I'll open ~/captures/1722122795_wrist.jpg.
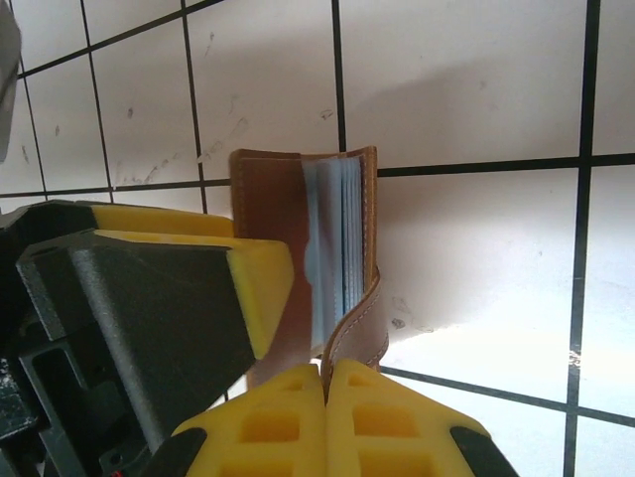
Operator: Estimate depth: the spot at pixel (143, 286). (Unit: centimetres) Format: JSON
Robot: {"answer_cm": 9.7}
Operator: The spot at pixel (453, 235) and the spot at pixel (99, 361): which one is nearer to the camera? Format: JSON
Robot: {"answer": "spot at pixel (99, 361)"}
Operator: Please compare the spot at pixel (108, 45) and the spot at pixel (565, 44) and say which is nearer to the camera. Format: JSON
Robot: {"answer": "spot at pixel (565, 44)"}
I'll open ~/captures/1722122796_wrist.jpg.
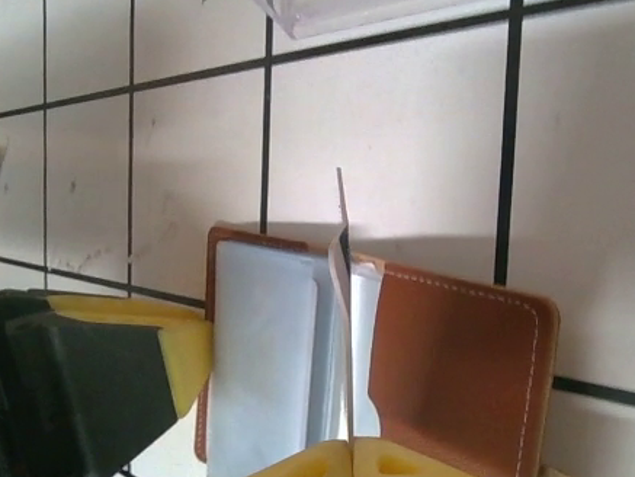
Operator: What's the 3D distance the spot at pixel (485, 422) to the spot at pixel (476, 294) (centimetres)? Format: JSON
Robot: {"answer_cm": 3.4}
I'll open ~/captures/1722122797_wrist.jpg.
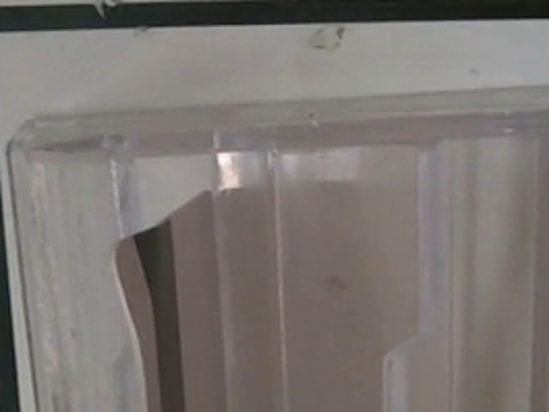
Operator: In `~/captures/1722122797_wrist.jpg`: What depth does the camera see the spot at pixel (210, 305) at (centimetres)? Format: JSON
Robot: {"answer_cm": 13.6}
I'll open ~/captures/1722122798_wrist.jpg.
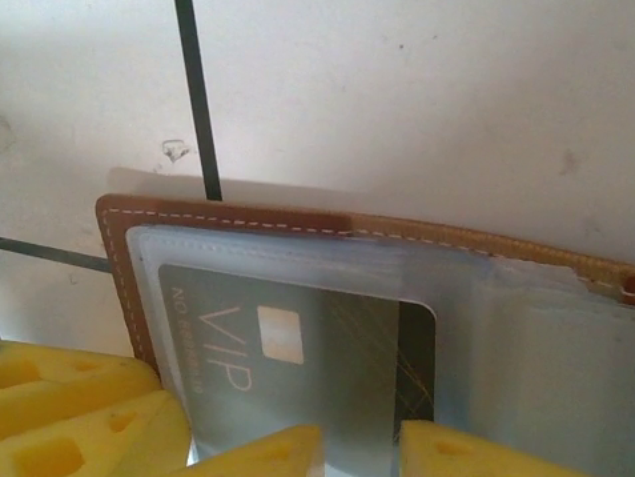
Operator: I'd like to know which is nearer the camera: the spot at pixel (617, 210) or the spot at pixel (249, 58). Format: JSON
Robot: {"answer": "spot at pixel (617, 210)"}
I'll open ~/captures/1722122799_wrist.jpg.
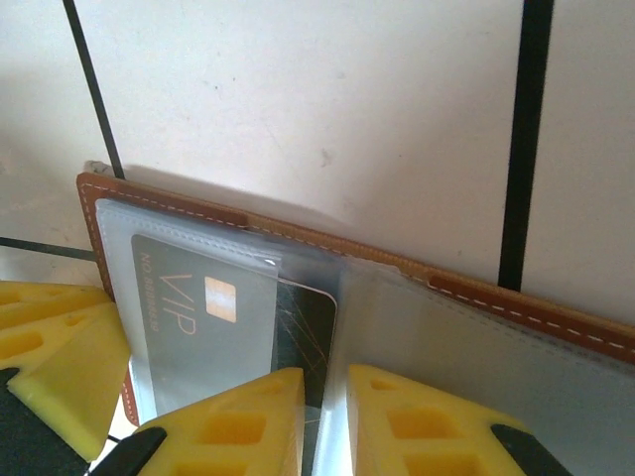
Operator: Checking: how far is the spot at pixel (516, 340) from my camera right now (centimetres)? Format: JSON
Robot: {"answer_cm": 7.0}
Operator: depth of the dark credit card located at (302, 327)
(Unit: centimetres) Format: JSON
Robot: {"answer_cm": 8.7}
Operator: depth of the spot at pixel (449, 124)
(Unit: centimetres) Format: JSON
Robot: {"answer_cm": 6.7}
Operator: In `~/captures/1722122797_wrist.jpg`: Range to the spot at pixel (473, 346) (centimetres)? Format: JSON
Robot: {"answer_cm": 14.6}
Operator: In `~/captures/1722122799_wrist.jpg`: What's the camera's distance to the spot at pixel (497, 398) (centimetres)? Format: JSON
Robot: {"answer_cm": 7.5}
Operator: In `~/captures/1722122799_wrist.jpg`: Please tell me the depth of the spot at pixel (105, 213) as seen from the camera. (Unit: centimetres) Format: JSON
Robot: {"answer_cm": 10.5}
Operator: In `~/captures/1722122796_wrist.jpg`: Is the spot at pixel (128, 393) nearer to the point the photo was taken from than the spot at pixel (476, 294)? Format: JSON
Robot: {"answer": false}
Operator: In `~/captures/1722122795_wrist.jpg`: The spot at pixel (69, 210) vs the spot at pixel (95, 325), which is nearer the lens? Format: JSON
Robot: {"answer": "spot at pixel (95, 325)"}
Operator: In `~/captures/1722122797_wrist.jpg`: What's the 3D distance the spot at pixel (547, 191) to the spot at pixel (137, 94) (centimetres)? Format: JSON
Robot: {"answer_cm": 7.2}
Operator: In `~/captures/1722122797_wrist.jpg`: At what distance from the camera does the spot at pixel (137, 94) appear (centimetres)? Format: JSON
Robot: {"answer_cm": 13.3}
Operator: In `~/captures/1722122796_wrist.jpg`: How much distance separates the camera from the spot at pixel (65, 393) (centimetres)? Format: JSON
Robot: {"answer_cm": 18.7}
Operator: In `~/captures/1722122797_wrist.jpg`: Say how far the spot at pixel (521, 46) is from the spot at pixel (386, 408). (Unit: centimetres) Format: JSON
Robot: {"answer_cm": 6.6}
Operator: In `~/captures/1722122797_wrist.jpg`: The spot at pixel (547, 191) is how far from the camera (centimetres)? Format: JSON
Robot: {"answer_cm": 14.5}
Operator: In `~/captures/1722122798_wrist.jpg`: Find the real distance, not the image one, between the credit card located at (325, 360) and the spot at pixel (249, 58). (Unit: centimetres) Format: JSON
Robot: {"answer_cm": 5.3}
